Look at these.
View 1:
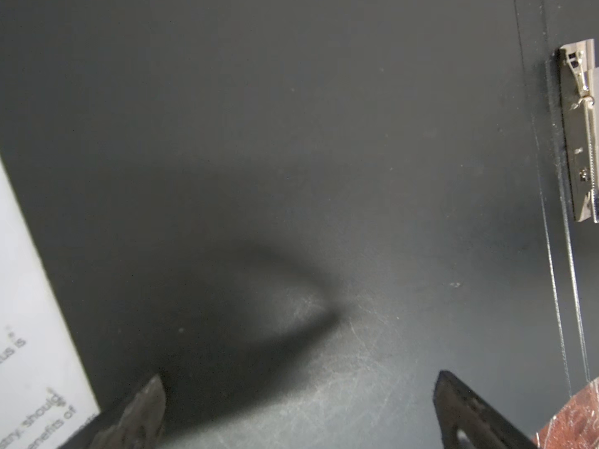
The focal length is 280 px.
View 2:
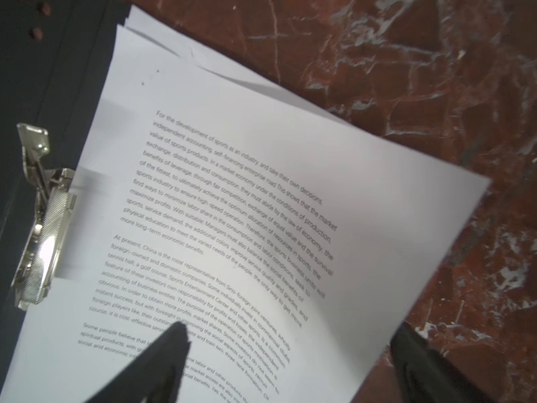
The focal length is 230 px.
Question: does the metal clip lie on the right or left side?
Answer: left

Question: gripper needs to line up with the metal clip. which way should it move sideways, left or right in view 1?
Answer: right

